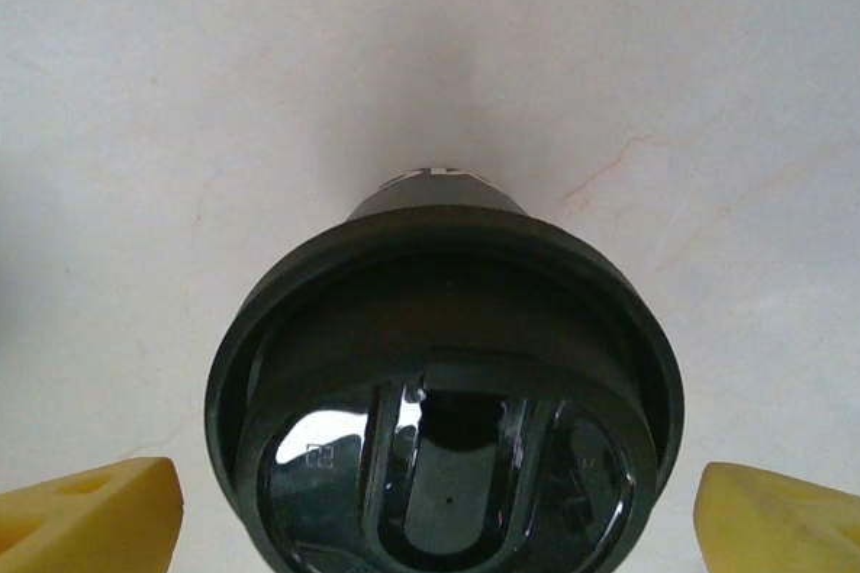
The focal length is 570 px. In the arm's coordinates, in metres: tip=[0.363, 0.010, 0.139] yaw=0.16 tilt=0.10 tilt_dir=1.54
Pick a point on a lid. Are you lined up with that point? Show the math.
Lid: at (443, 460)
Going straight down, the gripper lands at: (440, 488)
Offset right in the picture ≈ 0.000 m
Offset up in the picture ≈ 0.007 m
Picture right, in the arm's axes = (cos(yaw), sin(yaw)) = (cos(0.16), sin(0.16)) = (0.987, 0.159)
Picture up, in the arm's axes = (-sin(yaw), cos(yaw)) = (-0.159, 0.987)
Move = offset right × picture right + offset up × picture up = 0.000 × (0.987, 0.159) + 0.007 × (-0.159, 0.987) = (-0.001, 0.007) m
Goal = tip + move = (0.363, 0.010) + (-0.001, 0.007) = (0.362, 0.017) m
Distance to move = √((-0.001)² + 0.007²) = 0.007 m
Lined up (within 0.02 m)? 0.007 < 0.02, so yes
